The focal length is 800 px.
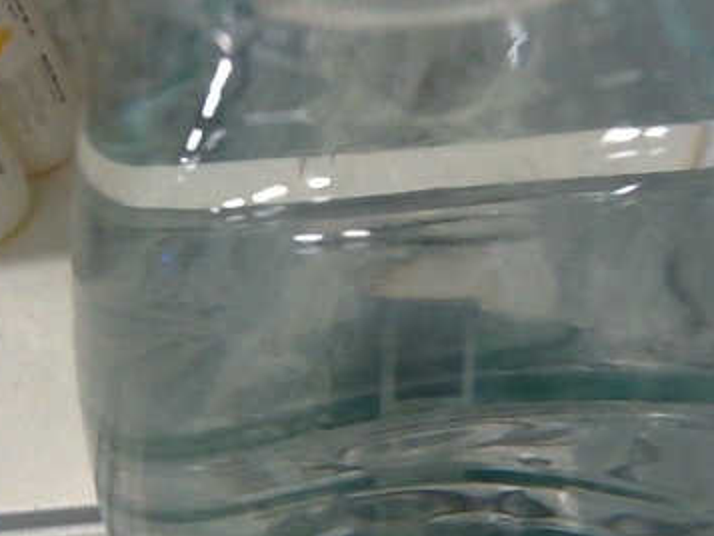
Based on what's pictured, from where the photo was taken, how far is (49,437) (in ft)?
0.963

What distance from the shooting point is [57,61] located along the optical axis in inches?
16.74

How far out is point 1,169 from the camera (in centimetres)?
38.6

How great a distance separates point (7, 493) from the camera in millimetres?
277
